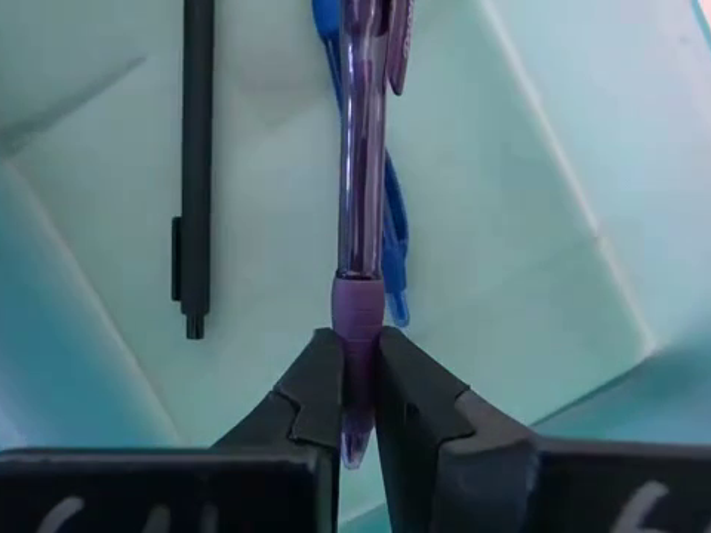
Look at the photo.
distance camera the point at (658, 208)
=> 175 mm
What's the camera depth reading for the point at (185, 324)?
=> 175 mm
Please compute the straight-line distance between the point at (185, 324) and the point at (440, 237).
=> 99 mm
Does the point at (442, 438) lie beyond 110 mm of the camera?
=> no
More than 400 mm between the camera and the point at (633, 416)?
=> no
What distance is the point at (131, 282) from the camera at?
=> 172 mm
